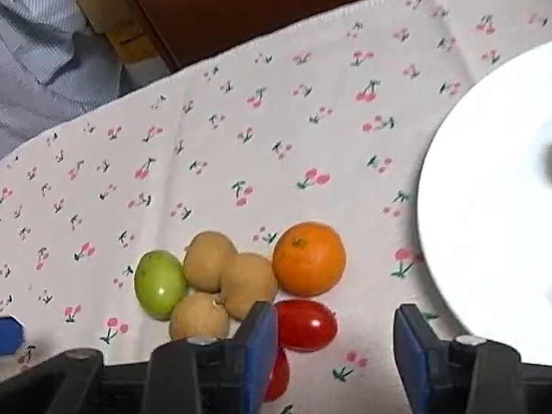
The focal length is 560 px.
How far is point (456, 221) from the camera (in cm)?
22.9
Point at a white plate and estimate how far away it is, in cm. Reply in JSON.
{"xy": [514, 248], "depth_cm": 21.7}
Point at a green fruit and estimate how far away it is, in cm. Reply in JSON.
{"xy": [161, 284], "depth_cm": 25.3}
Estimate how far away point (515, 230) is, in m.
0.223
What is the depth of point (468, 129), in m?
0.260
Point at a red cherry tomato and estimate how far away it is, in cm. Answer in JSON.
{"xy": [306, 324], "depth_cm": 21.8}
